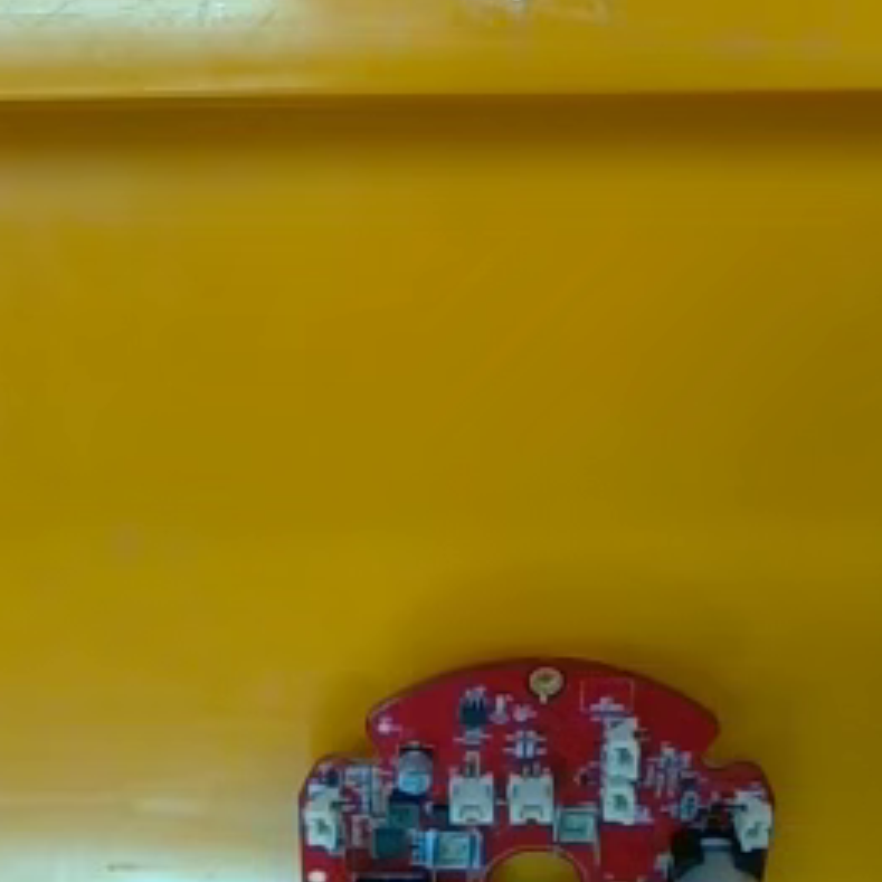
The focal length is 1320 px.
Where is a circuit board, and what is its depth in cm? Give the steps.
Location: (524, 833)
Edges: (300, 796), (758, 879)
Apparent size = sqrt((758 - 300)^2 + (879 - 796)^2) = 465 px
Actual size ≈ 9.0 cm
Depth = focal length * actual size / apparent size = 1320 * 9.0 / 465 = 25.5 cm
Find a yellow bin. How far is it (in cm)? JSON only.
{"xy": [843, 78], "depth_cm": 16.4}
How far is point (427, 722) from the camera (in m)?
0.246
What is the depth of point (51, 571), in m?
0.246
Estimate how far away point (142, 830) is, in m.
0.263
